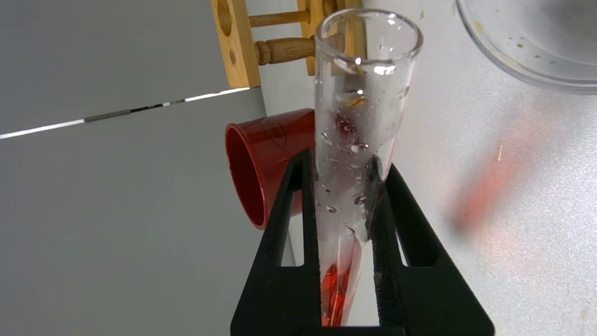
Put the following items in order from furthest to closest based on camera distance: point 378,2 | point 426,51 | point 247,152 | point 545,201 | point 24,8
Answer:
point 24,8
point 247,152
point 378,2
point 426,51
point 545,201

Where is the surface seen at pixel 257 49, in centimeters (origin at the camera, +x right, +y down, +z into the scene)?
(-2.4, -7.0, 20.5)

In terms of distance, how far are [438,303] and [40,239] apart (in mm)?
433

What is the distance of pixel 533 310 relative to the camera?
0.554 ft

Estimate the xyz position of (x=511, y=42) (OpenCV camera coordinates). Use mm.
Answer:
(72, -42, 113)

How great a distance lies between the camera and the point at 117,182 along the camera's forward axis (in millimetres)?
390

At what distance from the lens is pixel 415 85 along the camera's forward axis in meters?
0.200

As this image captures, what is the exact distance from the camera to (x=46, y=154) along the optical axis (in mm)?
358

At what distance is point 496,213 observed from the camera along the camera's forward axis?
0.569 feet

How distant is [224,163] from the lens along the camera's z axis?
1.431ft

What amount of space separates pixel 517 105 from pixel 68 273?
1.493 feet

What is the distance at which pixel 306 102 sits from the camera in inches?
13.02

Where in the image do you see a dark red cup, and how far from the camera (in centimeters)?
[269, 160], 22.4 centimeters

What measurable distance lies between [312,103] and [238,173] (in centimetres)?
9.5

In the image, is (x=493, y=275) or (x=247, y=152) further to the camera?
(x=247, y=152)

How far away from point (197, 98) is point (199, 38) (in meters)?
0.067

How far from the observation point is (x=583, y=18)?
11.4cm

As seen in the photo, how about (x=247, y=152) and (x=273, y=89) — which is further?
(x=273, y=89)
